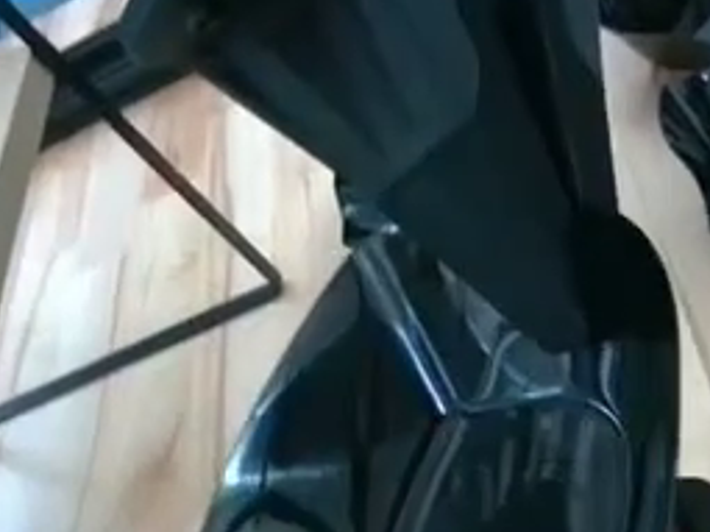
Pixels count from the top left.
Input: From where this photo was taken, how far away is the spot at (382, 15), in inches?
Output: Roughly 5.5in.
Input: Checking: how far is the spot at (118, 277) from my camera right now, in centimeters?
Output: That's 52.1cm.
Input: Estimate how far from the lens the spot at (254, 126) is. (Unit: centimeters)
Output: About 54.1cm.
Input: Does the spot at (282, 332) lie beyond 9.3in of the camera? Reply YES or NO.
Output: YES
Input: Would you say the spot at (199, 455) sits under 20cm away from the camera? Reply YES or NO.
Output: NO
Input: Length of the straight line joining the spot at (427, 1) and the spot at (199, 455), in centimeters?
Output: Somewhere around 29.9cm.
